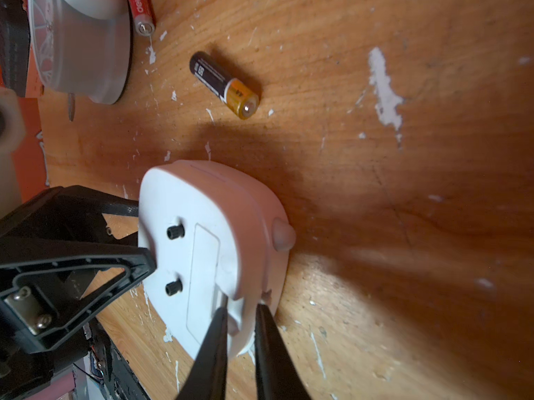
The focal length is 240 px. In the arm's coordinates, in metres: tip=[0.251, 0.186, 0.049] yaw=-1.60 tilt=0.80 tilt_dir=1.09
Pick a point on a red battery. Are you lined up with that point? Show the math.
Red battery: at (139, 2)
Going straight down, the gripper lands at: (255, 311)
Gap right in the image ≈ -0.126 m
Gap up in the image ≈ 0.163 m
Image right, in the arm's axes = (cos(yaw), sin(yaw)) = (cos(-1.60), sin(-1.60)) = (-0.029, -1.000)
Image up, in the arm's axes = (-sin(yaw), cos(yaw)) = (1.000, -0.029)
Move = gap right · image right + gap up · image up = -0.126 · (-0.029, -1.000) + 0.163 · (1.000, -0.029) = (0.167, 0.121) m
New position = tip + move = (0.251, 0.186) + (0.167, 0.121) = (0.418, 0.307) m
Length of the move = √(0.167² + 0.121²) = 0.206 m
Lined up (within 0.02 m)? 0.206 ≥ 0.02, so no
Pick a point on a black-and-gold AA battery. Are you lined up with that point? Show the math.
Black-and-gold AA battery: at (241, 99)
Going straight down, the gripper lands at: (255, 311)
Gap right in the image ≈ -0.023 m
Gap up in the image ≈ 0.085 m
Image right, in the arm's axes = (cos(yaw), sin(yaw)) = (cos(-1.60), sin(-1.60)) = (-0.029, -1.000)
Image up, in the arm's axes = (-sin(yaw), cos(yaw)) = (1.000, -0.029)
Move = gap right · image right + gap up · image up = -0.023 · (-0.029, -1.000) + 0.085 · (1.000, -0.029) = (0.086, 0.021) m
New position = tip + move = (0.251, 0.186) + (0.086, 0.021) = (0.337, 0.207) m
Length of the move = √(0.086² + 0.021²) = 0.089 m
Lined up (within 0.02 m)? 0.089 ≥ 0.02, so no
